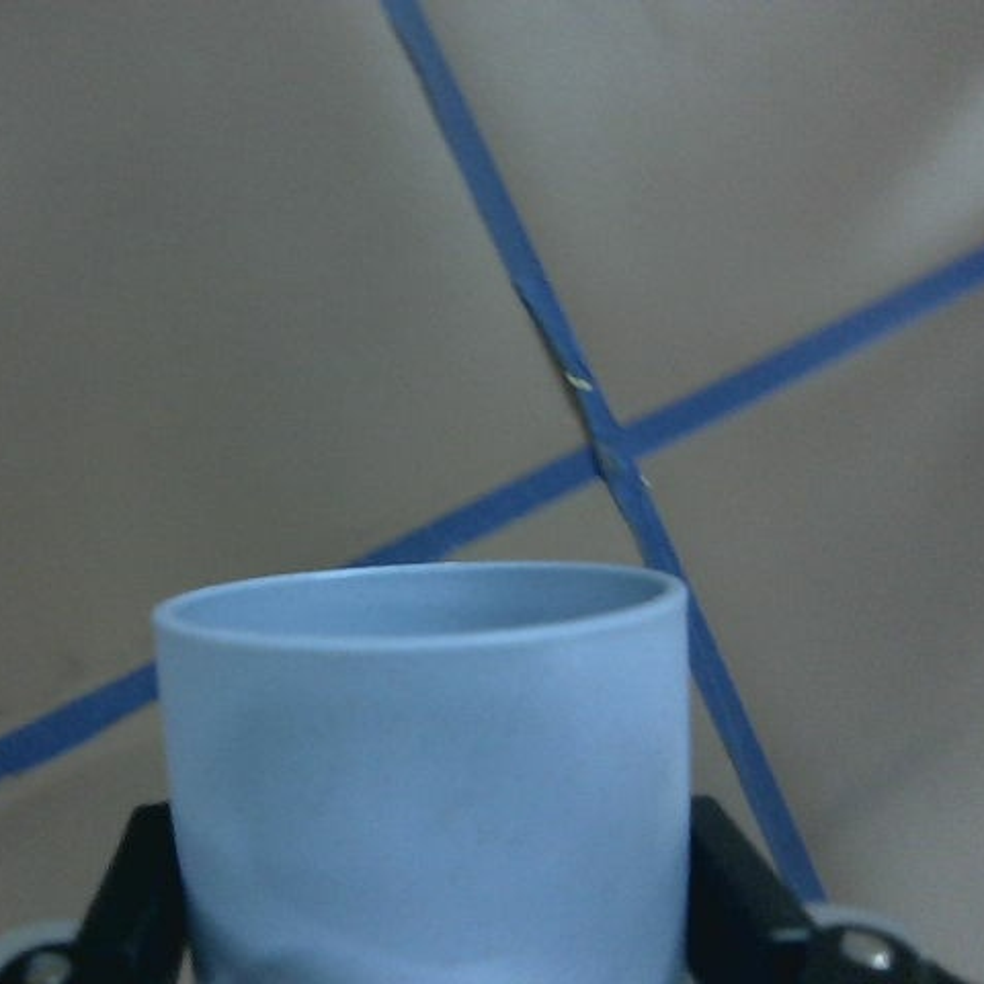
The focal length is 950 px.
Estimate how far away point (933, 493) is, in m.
0.267
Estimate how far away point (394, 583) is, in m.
0.185
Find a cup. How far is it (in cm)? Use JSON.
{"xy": [431, 757], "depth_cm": 11.8}
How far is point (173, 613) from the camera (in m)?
0.163
